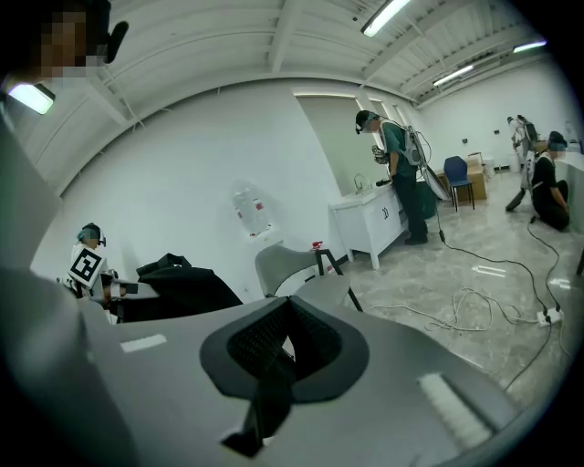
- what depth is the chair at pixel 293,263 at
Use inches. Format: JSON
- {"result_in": 41}
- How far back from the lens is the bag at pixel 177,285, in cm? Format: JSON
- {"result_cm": 22}
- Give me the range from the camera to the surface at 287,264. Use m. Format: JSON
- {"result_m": 1.03}
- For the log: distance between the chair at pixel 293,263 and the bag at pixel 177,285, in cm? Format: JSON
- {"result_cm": 87}
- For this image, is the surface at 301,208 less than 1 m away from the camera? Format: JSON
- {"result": false}
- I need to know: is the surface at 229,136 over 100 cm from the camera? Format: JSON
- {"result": true}
